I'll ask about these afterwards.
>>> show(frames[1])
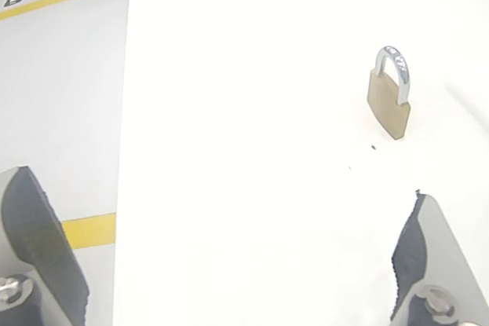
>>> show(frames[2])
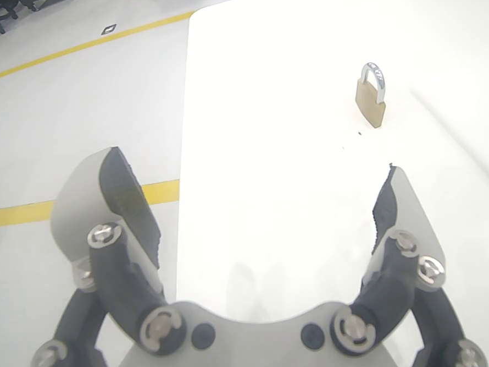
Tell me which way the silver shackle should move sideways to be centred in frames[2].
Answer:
Left
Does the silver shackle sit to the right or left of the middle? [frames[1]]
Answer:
Right
